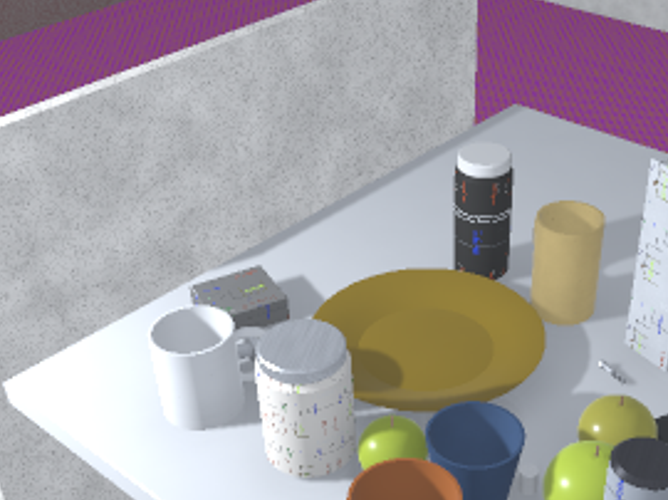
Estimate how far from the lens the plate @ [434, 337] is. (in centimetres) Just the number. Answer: 104.6
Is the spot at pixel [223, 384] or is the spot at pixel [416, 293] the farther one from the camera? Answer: spot at pixel [416, 293]
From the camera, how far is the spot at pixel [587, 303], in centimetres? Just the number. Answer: 104.9
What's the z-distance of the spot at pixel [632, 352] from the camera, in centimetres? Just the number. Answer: 101.1
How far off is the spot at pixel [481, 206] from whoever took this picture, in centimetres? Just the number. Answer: 107.6
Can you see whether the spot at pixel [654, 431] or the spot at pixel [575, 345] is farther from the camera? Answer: spot at pixel [575, 345]
